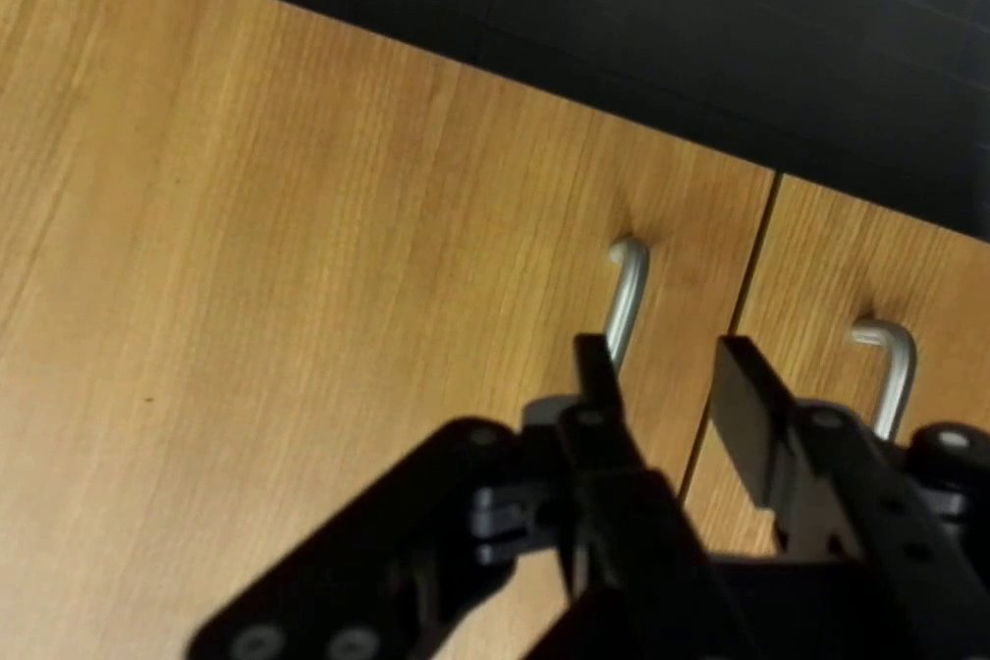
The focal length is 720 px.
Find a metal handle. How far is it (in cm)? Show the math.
Position in the image: (628, 253)
Opposite edges: (623, 360), (630, 237)
Size in pixels = √((630 - 623)² + (360 - 237)²) = 123 px
Real size ≈ 4.4 cm
Distance = focal length · real size / size in pixels = 720 · 4.4 / 123 = 25.8 cm
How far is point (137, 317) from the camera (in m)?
0.26
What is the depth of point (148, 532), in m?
0.26
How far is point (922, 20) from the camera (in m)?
0.64
